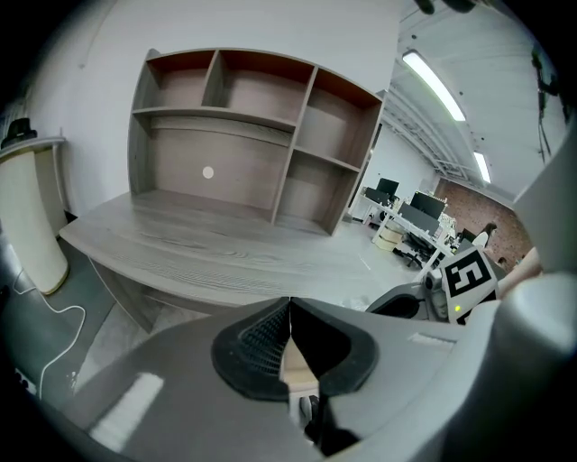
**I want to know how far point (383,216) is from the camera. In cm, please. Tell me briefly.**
Depth: 331.9 centimetres.

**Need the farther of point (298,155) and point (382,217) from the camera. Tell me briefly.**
Point (382,217) is further.

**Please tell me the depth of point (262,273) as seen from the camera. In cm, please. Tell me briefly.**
I'd say 27.7 centimetres.

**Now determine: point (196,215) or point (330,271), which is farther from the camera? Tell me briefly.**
point (196,215)

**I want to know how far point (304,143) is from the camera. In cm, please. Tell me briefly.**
Its depth is about 46.9 centimetres.

